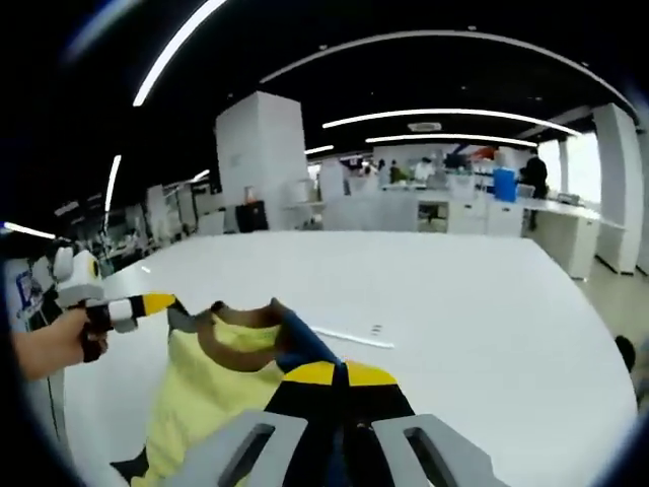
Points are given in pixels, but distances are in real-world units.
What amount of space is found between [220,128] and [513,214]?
4060mm

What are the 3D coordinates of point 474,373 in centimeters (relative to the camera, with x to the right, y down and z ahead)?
(17.4, 14.2, 19.9)

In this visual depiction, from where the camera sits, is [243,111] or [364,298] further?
[243,111]

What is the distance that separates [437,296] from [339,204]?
2.483ft

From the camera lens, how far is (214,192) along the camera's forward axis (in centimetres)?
318.8

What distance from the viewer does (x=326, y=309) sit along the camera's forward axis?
392 mm

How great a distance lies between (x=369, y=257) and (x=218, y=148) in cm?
346.6

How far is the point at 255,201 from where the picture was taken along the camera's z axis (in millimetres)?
2583

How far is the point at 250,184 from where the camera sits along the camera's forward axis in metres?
2.700

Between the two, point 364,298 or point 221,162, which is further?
point 221,162

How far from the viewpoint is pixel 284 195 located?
9.363 feet

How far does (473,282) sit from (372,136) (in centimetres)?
593.8

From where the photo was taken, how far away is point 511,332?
0.236 metres

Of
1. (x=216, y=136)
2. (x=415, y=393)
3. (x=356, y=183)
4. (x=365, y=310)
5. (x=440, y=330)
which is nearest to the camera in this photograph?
(x=415, y=393)

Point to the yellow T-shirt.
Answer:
[208,380]

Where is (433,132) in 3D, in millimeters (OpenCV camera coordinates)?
(2549, -3285, 4416)

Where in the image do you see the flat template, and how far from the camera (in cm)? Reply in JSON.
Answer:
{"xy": [351, 336], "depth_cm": 31.5}

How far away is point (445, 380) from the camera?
0.672 feet

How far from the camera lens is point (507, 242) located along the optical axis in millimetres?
571
